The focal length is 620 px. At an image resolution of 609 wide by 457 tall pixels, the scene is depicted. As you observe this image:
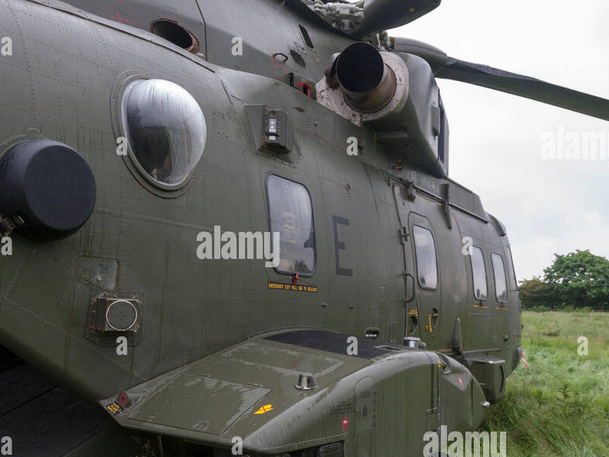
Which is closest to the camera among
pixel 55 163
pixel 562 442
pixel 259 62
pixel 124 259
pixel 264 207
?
pixel 55 163

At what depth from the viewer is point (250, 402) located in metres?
3.11

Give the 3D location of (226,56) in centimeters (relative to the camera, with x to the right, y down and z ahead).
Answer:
(-64, -138, 509)

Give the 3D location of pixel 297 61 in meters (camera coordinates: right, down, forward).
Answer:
(-0.08, -1.53, 5.85)

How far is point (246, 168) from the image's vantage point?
4213 mm

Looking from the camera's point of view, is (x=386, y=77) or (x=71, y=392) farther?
(x=386, y=77)

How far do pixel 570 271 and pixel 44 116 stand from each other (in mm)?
64894

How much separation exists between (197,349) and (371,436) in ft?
3.71

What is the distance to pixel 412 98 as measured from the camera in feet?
19.5

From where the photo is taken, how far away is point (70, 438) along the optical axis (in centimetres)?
322

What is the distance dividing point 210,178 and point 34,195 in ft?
4.43

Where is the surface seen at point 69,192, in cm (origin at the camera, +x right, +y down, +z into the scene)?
(-110, -17, 281)

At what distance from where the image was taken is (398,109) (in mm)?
5838

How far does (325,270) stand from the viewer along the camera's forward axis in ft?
15.5

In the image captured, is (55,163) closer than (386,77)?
Yes

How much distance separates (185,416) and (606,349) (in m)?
16.4

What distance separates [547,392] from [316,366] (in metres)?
7.23

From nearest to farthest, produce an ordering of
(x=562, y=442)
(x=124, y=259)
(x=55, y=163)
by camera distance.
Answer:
(x=55, y=163), (x=124, y=259), (x=562, y=442)

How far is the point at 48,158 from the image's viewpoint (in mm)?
2740

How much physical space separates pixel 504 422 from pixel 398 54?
462 cm

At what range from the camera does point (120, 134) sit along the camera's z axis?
3362mm

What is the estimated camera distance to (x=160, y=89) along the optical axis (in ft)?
11.8
